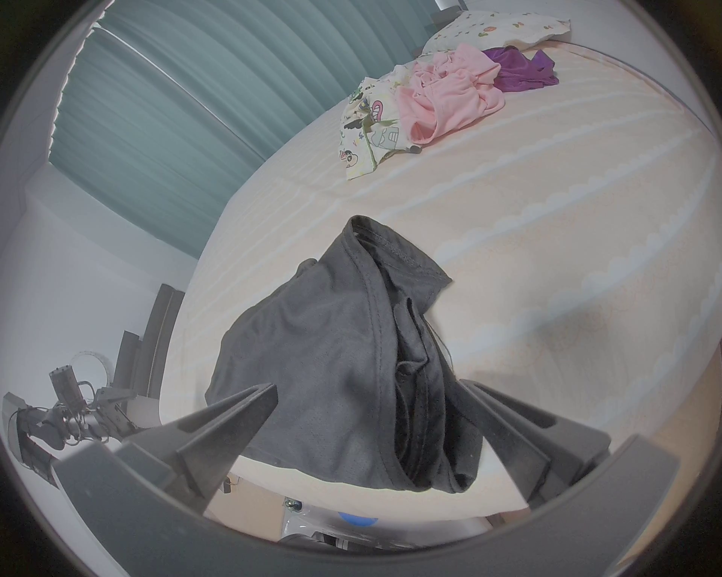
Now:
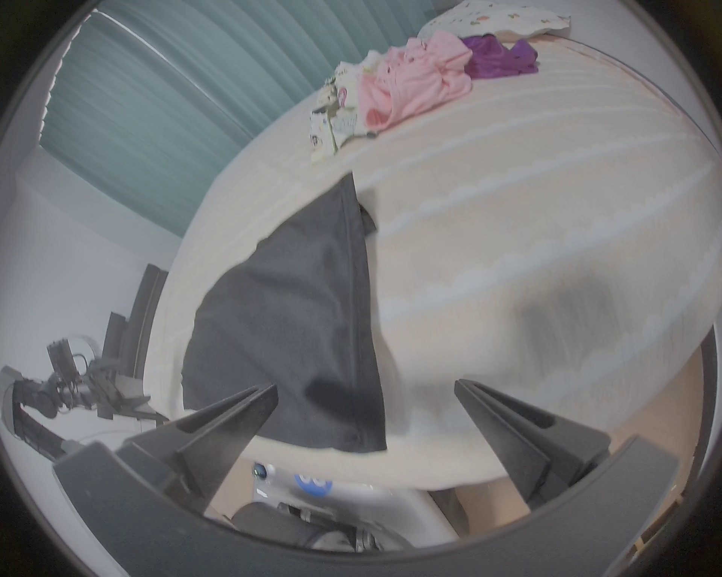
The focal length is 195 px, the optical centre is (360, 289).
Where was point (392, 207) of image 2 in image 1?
[462, 228]
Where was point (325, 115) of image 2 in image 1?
[360, 129]
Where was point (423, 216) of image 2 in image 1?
[501, 238]
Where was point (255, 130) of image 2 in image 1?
[266, 151]
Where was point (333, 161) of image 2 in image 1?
[375, 177]
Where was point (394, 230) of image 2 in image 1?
[471, 253]
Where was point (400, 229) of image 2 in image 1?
[478, 252]
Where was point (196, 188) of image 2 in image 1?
[210, 208]
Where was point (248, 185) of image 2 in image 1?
[271, 204]
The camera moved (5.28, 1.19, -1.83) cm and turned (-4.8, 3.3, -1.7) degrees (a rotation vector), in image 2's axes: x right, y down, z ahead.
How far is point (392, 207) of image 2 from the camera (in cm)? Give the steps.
In image 1: (462, 228)
Lens distortion: too large to triangulate
Depth ≈ 17.3 cm
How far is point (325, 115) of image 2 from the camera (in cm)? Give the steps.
In image 1: (360, 129)
Lens distortion: too large to triangulate
Depth ≈ 25.2 cm
